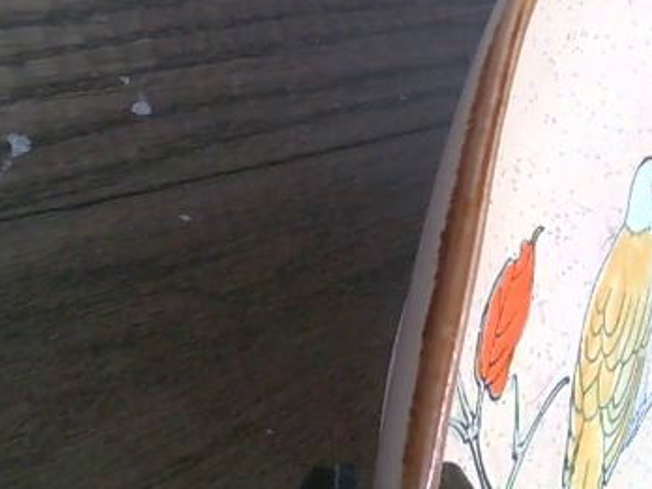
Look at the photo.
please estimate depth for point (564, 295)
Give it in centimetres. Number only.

13.1

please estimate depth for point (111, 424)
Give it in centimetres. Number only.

16.7

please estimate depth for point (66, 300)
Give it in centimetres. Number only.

16.9

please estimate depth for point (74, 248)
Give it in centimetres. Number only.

17.3

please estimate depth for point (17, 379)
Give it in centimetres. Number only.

15.9

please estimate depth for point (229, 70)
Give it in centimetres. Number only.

21.2

